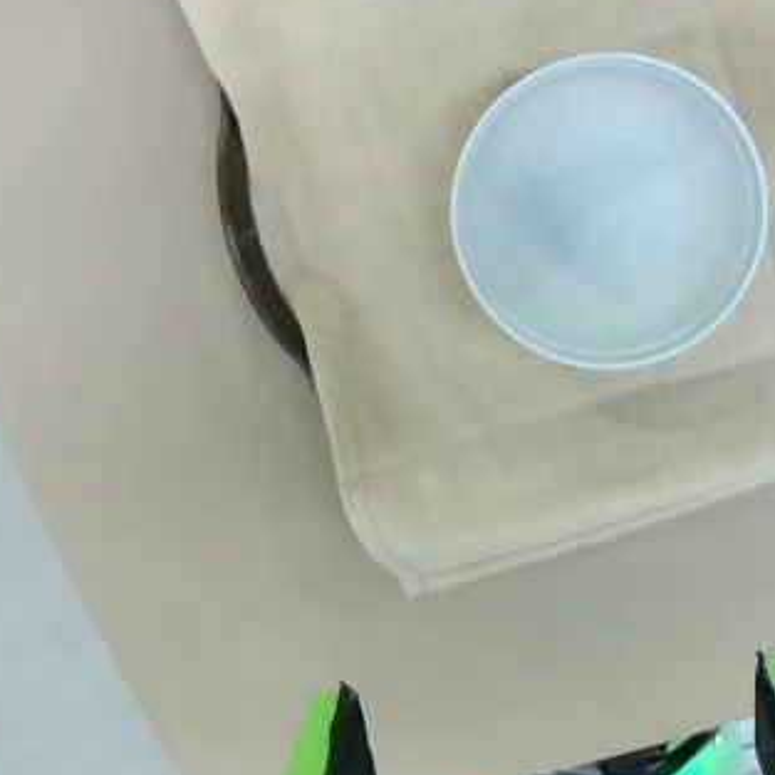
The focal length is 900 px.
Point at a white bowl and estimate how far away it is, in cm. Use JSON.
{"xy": [610, 209], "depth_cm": 34.2}
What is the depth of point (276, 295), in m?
0.359
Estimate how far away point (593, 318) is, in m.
0.344
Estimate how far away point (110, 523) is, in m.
0.379
